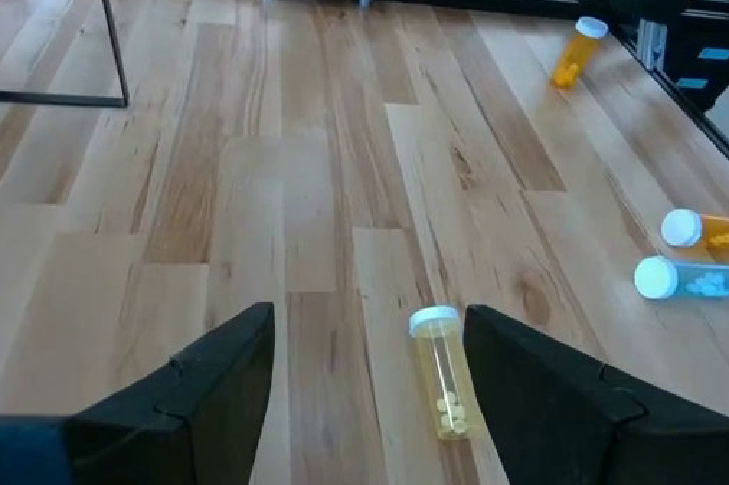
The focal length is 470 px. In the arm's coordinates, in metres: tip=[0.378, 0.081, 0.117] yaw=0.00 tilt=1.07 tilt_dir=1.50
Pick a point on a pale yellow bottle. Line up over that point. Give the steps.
Pale yellow bottle: pixel (445, 372)
Where the gripper would land: (326, 479)
Error right in the image ≈ 0.064 m
Error up in the image ≈ 0.055 m
Image right, in the arm's axes = (cos(yaw), sin(yaw)) = (cos(0.00), sin(0.00)) = (1.000, 0.000)
Image up, in the arm's axes = (-sin(yaw), cos(yaw)) = (0.000, 1.000)
Move = error right × image right + error up × image up = 0.064 × (1.000, 0.000) + 0.055 × (0.000, 1.000) = (0.064, 0.055) m
New position = tip + move = (0.378, 0.081) + (0.064, 0.055) = (0.442, 0.136) m
Length of the move = √(0.064² + 0.055²) = 0.084 m
Lined up already (within 0.02 m)? 0.084 ≥ 0.02, so no
